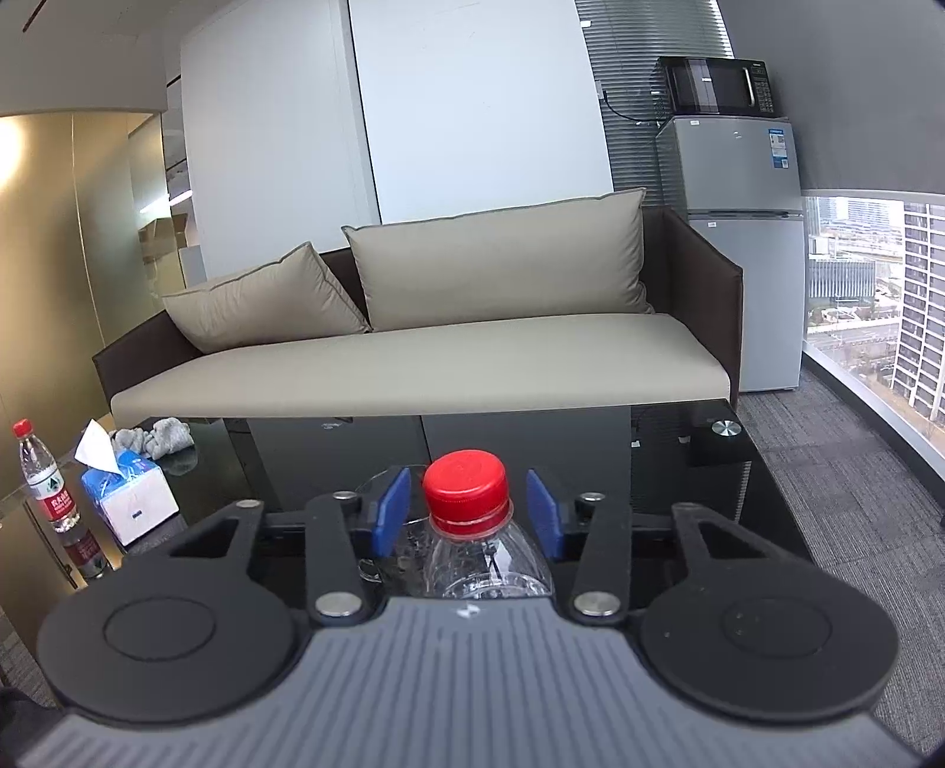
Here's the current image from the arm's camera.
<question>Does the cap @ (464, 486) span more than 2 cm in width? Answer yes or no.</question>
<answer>Yes</answer>
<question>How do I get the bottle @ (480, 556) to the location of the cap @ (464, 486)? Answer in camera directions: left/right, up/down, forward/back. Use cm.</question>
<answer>0.7 cm left, then 3.4 cm up, then 0.7 cm back</answer>
